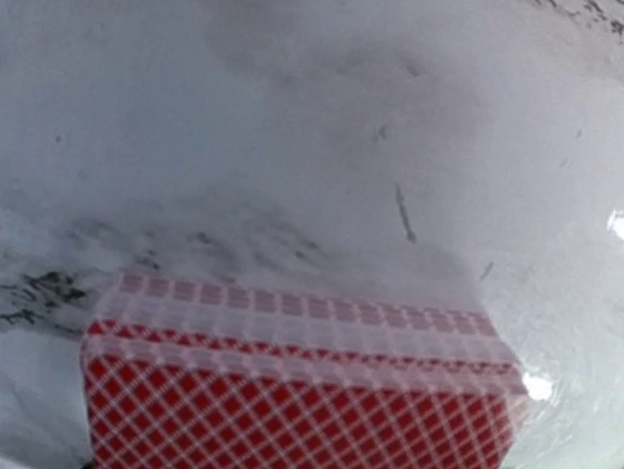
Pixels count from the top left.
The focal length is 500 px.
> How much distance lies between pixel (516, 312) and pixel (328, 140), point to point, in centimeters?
4.3 cm
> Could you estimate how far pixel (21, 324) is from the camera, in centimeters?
7.3 cm
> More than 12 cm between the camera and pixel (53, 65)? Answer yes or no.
No
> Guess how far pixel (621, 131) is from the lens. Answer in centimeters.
6.7 cm
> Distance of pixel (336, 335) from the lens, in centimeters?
6.7 cm
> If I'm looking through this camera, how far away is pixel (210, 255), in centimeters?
7.0 cm
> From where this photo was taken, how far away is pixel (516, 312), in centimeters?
7.8 cm
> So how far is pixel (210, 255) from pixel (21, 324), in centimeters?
3.7 cm
